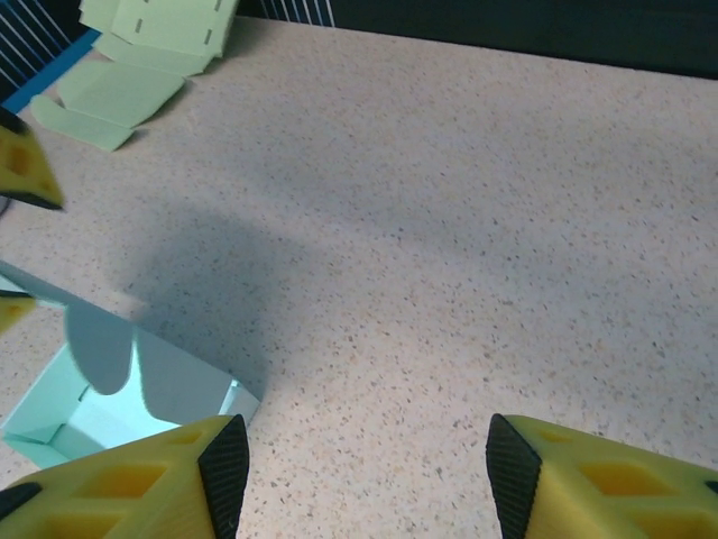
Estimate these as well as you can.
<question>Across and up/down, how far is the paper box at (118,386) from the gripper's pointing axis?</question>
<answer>0.106 metres to the left; 0.054 metres down</answer>
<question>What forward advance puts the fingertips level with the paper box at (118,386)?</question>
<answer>0.078 metres</answer>
